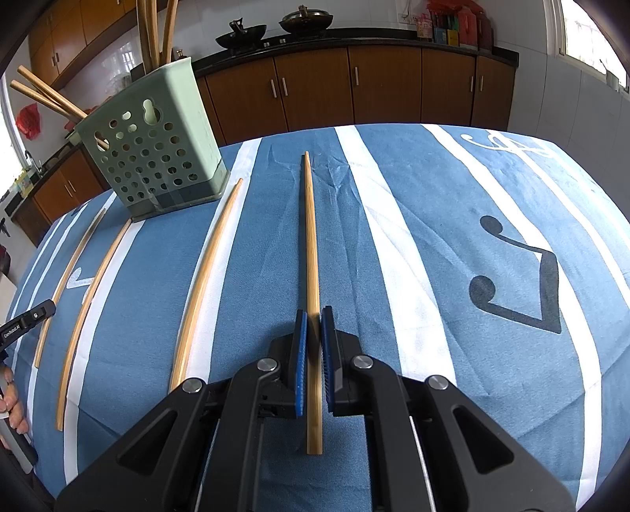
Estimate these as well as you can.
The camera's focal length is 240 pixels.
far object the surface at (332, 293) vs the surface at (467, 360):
surface at (332, 293)
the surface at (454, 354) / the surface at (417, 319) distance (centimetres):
2.9
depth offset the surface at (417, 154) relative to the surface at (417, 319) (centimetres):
11.5
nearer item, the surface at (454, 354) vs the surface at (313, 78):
surface at (454, 354)
